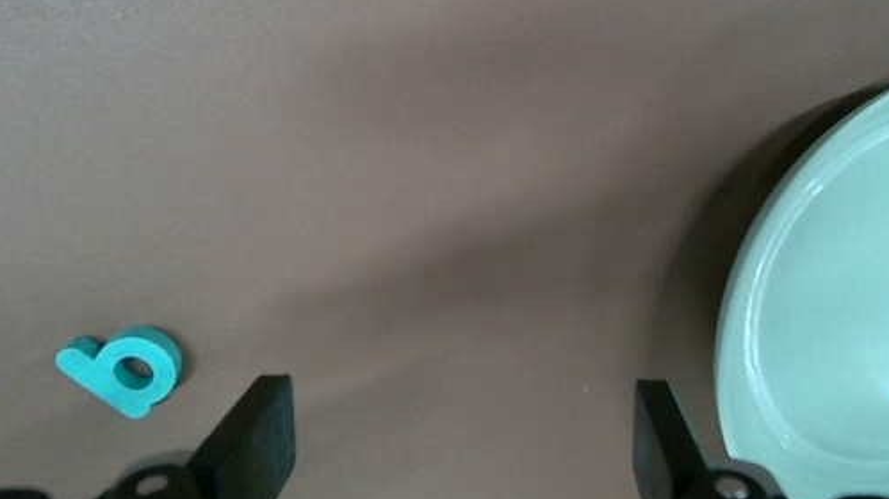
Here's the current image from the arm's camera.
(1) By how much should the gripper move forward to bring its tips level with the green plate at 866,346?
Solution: 94 millimeters
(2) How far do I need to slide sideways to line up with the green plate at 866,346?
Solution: Right: 146 millimeters
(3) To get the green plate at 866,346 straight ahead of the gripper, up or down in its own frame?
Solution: Down
